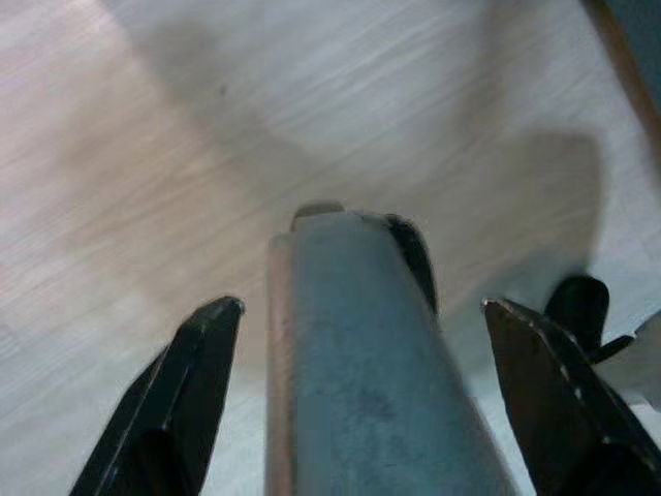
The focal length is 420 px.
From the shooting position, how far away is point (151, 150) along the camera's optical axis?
449mm

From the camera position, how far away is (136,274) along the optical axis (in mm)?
457

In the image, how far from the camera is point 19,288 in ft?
1.48

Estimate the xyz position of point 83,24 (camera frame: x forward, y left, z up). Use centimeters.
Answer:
(43.0, 25.6, 22.7)

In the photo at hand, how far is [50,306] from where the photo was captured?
0.46 metres

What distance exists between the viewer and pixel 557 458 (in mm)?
78

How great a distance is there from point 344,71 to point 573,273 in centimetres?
35.2

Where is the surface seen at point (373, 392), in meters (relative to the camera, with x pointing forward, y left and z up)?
(0.102, -0.009, -0.035)

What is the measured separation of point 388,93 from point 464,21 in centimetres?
11.6

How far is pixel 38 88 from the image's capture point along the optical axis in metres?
0.43

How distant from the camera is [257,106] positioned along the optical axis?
1.494 feet

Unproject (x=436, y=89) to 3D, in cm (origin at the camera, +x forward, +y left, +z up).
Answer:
(47.3, -11.4, 17.7)

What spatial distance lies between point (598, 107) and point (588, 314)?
9.51 inches

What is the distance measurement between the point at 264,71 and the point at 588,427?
45.3cm

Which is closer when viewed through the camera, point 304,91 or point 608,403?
point 608,403

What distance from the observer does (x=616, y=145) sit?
494 mm

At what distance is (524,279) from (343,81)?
30.4 cm

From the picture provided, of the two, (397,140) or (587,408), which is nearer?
(587,408)

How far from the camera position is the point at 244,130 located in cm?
45.6

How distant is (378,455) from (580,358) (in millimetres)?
46

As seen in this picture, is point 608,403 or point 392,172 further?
point 392,172
